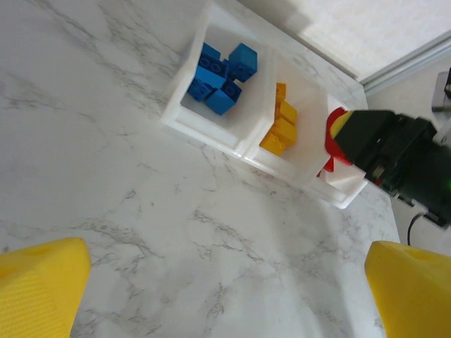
Q: Does the extended centerline of the gripper come within 50 millimeters of the blue lego at <243, 58>?
(A) Yes
(B) No
A: A
Q: Left or right of the claw is the blue brick at <207, 49>?
(A) left
(B) right
A: A
Q: Tell me the gap between the fingertips and the yellow brick at <282, 128>.
(A) 584 millimeters
(B) 375 millimeters
(C) 909 millimeters
A: B
Q: Am I supposed to move up or down in my camera frame to point at the blue brick at <207, 49>?
(A) down
(B) up
A: B
Q: What's the along-axis gap between the gripper tips and the blue lego at <243, 58>?
(A) 348 millimeters
(B) 638 millimeters
A: A
